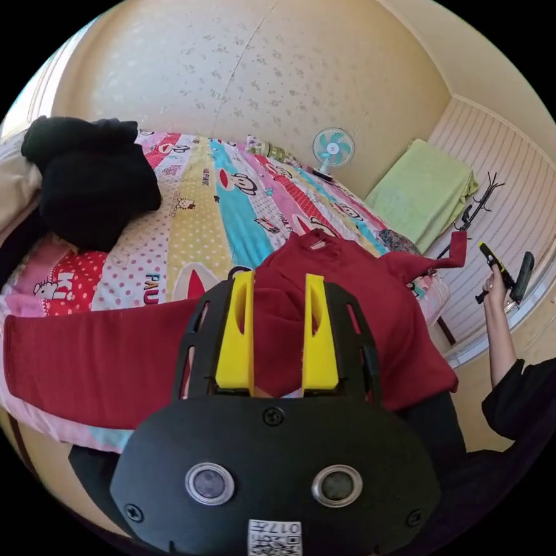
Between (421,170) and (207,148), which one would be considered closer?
(207,148)

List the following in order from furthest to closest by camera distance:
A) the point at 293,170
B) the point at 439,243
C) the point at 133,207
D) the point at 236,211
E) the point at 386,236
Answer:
1. the point at 439,243
2. the point at 293,170
3. the point at 386,236
4. the point at 236,211
5. the point at 133,207

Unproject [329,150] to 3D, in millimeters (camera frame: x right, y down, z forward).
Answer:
(525, -1334, 1526)

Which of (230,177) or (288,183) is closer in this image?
(230,177)

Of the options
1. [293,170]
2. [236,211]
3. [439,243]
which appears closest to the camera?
[236,211]

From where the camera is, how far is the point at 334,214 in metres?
0.957

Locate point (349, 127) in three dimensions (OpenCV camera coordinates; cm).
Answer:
(85.2, -182.5, 159.2)

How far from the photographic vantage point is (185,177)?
600 millimetres

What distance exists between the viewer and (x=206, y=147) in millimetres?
1095

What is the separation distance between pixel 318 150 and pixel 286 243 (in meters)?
1.695

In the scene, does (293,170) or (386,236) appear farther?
(293,170)

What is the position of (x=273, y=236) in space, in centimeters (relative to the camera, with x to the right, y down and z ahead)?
(-1.5, -12.7, 54.1)

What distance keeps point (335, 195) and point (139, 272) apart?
1.456 metres

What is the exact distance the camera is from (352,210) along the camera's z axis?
47.23 inches

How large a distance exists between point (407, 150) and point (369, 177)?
2.951ft

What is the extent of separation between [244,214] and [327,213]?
0.524 m

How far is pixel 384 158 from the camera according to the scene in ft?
6.633

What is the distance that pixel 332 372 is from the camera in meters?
0.065

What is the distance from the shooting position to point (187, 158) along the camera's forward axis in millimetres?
769

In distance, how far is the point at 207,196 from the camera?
1.848 ft

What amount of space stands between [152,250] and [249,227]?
282mm

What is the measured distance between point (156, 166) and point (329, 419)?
0.979 metres

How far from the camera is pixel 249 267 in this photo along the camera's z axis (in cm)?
39.8
